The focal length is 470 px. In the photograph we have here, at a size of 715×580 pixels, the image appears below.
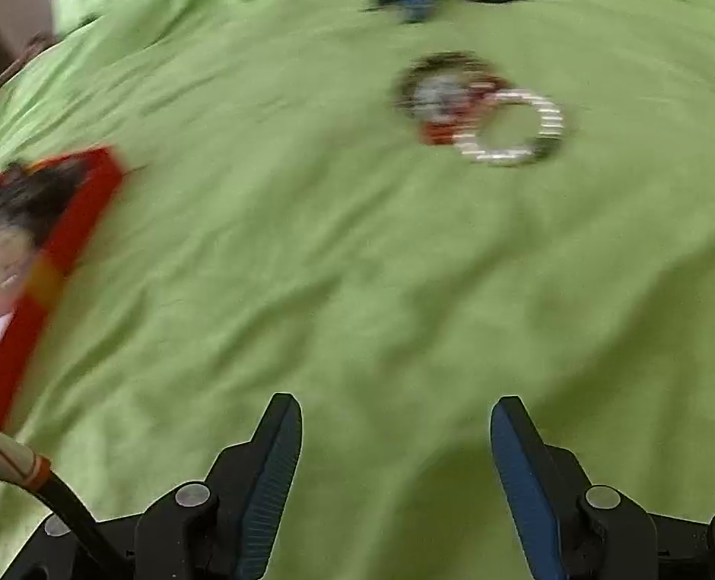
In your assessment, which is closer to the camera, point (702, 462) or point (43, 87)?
point (702, 462)

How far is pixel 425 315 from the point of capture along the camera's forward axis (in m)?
0.199

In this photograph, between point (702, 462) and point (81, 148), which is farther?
point (81, 148)

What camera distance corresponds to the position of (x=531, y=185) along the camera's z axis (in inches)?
8.80

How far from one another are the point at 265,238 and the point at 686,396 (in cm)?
21.7

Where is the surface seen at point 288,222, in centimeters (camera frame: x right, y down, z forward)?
(-3.8, -3.7, 25.4)

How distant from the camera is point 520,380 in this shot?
161 mm

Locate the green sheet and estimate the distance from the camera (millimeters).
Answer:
(631, 293), 167 millimeters

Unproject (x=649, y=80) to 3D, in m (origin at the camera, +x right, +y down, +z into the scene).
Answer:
(0.187, -0.137, 0.237)

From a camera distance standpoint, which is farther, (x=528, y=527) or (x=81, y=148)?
(x=81, y=148)

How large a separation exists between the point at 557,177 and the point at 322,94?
0.591 ft

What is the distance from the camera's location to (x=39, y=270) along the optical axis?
0.880 ft

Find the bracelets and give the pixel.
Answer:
(483, 114)

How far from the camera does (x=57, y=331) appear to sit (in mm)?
264

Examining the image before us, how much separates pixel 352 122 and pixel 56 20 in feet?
2.520

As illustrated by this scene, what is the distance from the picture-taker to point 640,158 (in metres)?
0.209

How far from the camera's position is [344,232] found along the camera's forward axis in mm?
240

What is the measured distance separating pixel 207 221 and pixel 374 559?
8.37 inches

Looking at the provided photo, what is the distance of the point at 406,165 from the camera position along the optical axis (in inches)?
10.07
